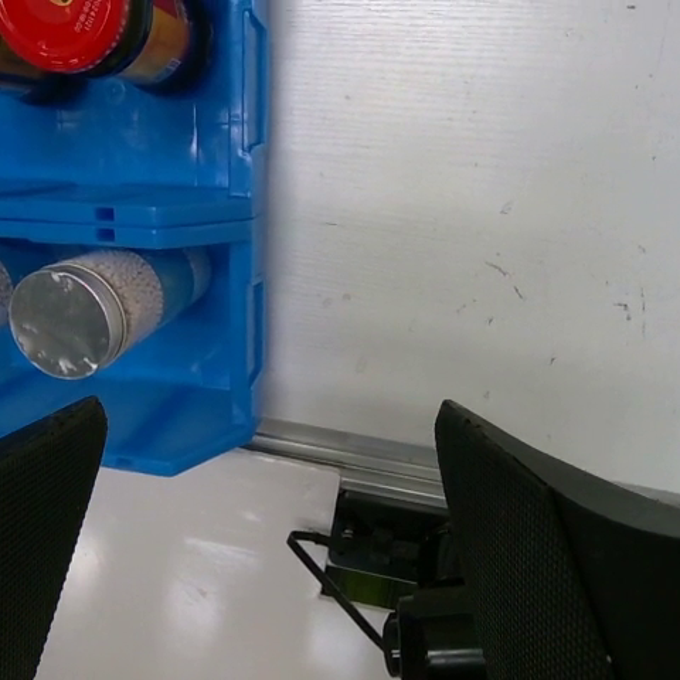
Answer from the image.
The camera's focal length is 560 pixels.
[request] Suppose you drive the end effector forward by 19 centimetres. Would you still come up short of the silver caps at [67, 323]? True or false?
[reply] false
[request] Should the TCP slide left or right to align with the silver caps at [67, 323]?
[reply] left
